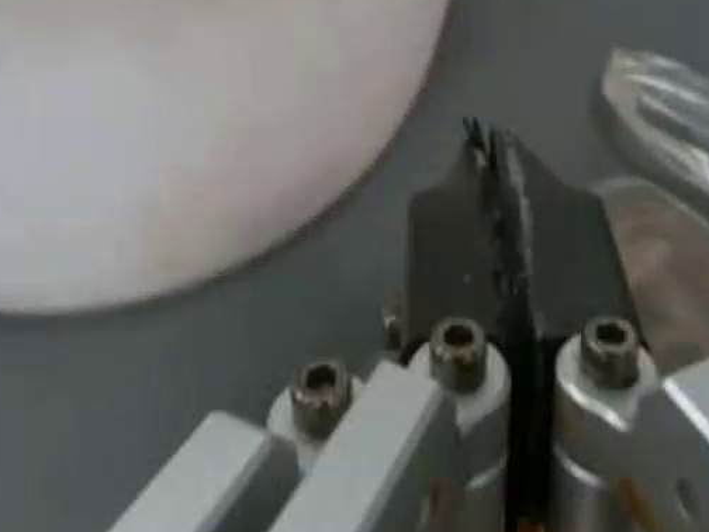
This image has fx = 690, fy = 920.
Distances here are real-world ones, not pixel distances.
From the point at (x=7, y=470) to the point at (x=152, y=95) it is 7.0 centimeters.
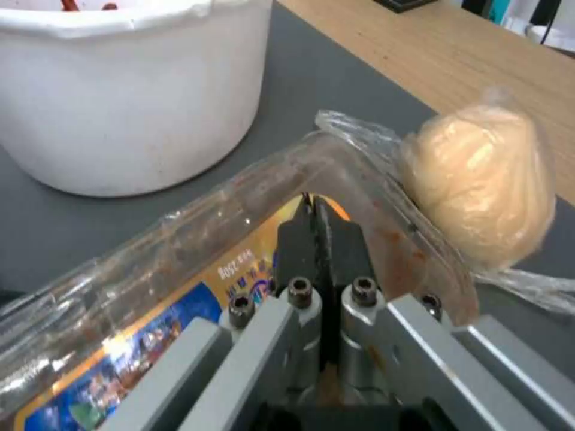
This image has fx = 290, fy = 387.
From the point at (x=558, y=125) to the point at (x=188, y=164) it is 33.5 centimeters.
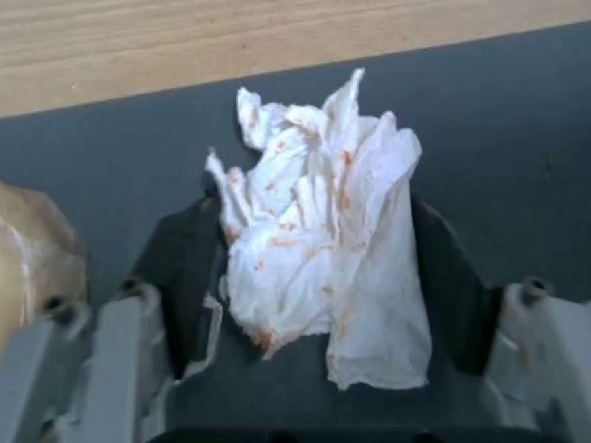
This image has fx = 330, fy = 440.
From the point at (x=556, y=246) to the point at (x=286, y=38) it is 13.3 centimeters.
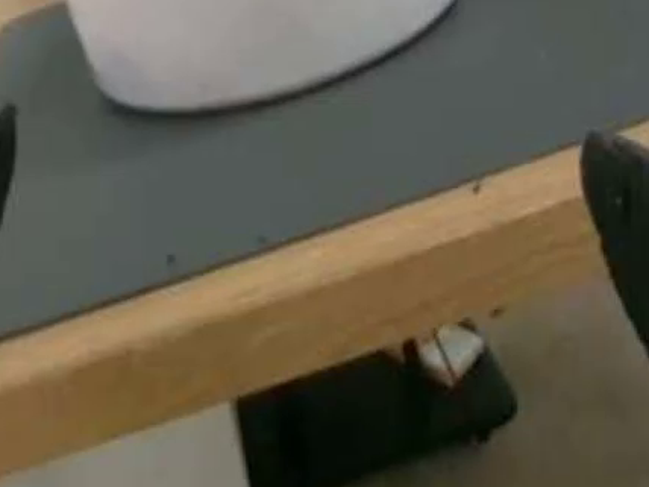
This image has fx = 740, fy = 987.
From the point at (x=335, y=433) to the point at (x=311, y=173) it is 104.1 centimeters.
